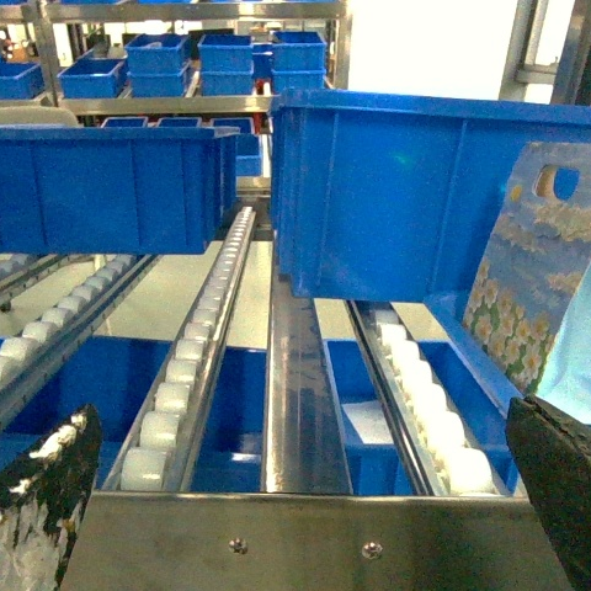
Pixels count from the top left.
To grasp the conveyor at (x=193, y=358), the jaws have to slide left.
The straight-line distance between the gripper tips and the gift bag at (x=562, y=282) is twenty-three centimetres.
Only counting the approach direction, the conveyor at (x=193, y=358) is forward of the fingertip plane by twenty-five centimetres.
